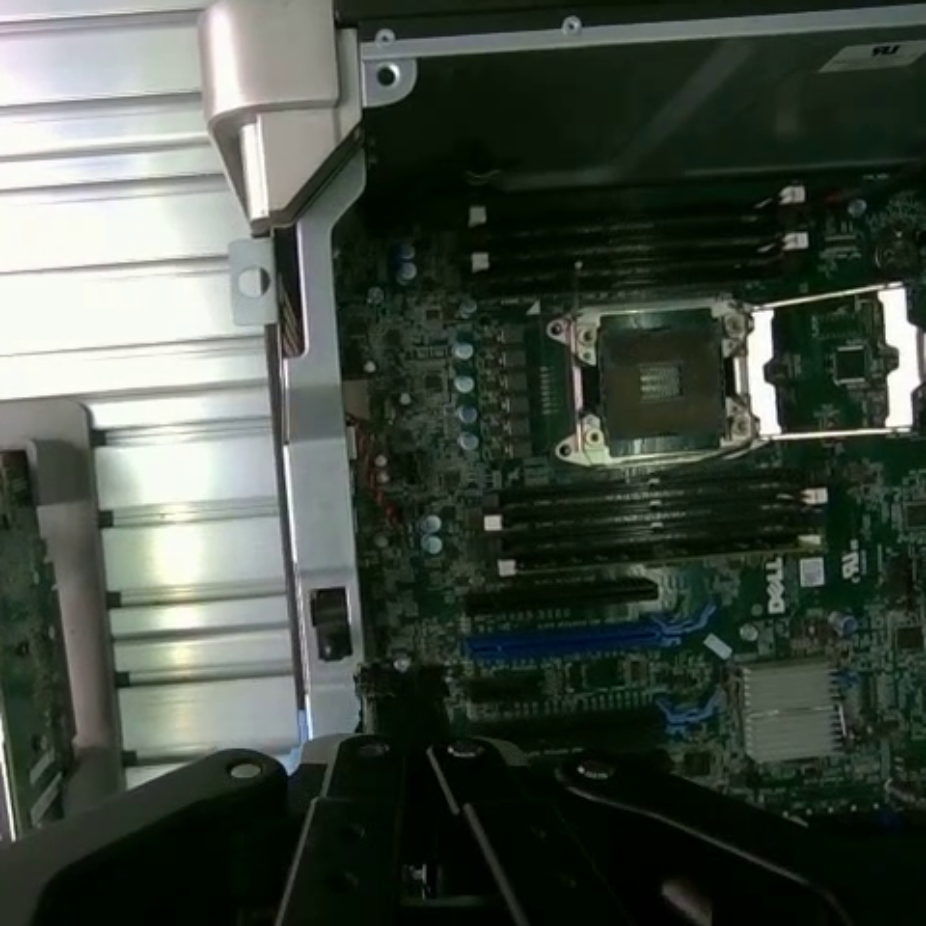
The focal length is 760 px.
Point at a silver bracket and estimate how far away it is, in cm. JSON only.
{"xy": [251, 255], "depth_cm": 21.5}
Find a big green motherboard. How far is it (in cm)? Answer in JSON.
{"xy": [654, 429], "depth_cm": 35.1}
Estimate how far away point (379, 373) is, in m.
0.350
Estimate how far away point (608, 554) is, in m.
0.352
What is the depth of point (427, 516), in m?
0.352
